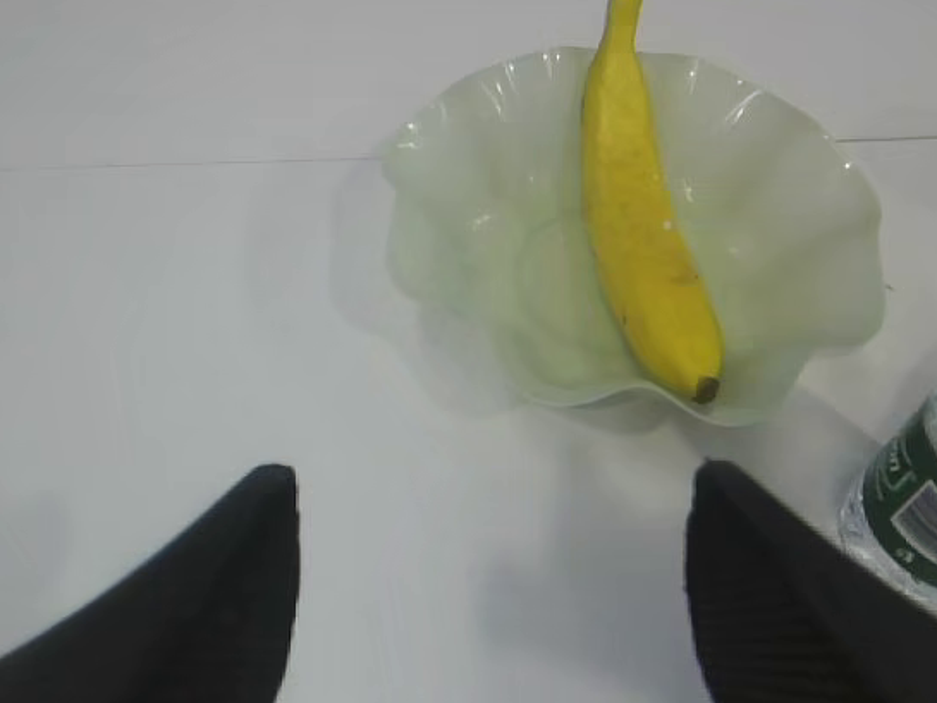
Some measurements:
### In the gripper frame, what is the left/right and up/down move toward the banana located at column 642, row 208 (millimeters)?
72 millimeters right, 29 millimeters down

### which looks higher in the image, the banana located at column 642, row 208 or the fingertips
the banana located at column 642, row 208

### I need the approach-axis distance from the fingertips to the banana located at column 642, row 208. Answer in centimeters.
approx. 28 centimeters

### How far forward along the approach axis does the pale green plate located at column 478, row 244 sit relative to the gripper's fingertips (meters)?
approx. 0.29 meters

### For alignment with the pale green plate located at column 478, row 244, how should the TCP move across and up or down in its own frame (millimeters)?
4 millimeters left, 51 millimeters down

